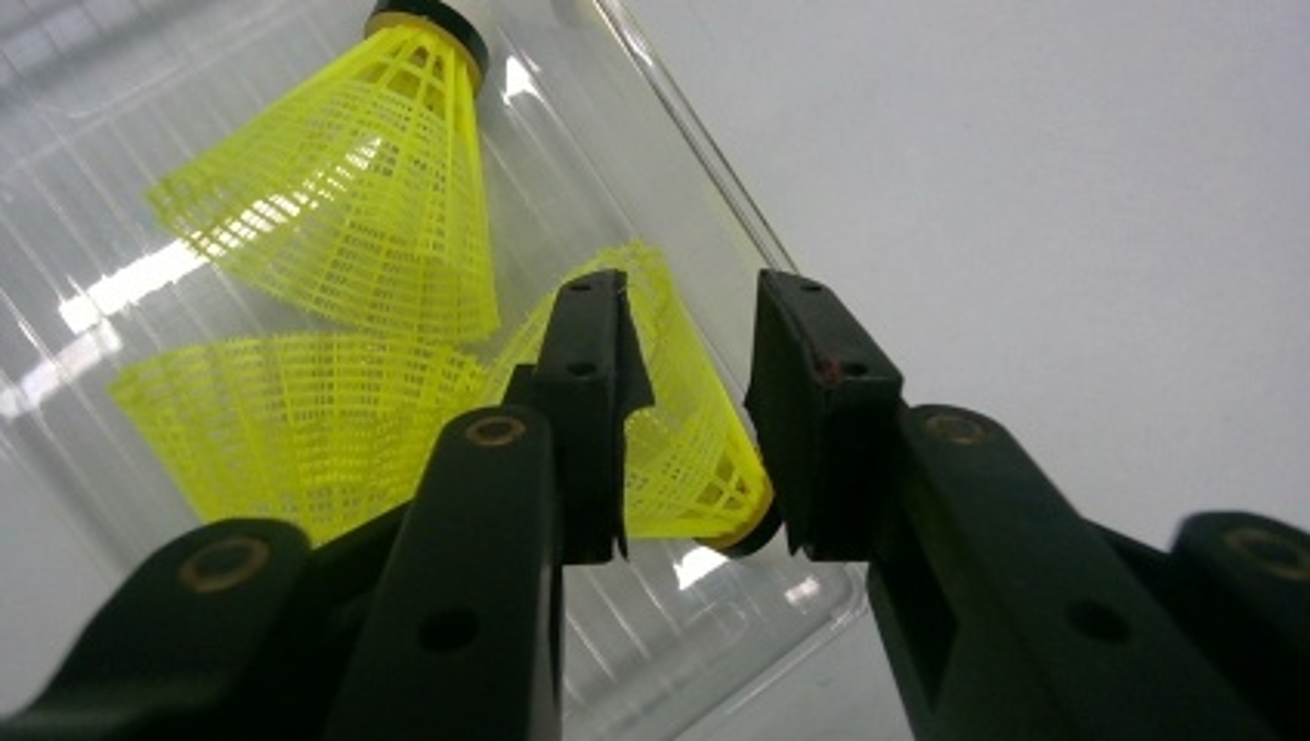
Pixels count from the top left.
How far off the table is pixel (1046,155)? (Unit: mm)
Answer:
It's 0 millimeters up.
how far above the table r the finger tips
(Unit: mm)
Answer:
The tips are 71 millimeters up.
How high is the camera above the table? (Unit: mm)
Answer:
The camera is at 177 millimeters.
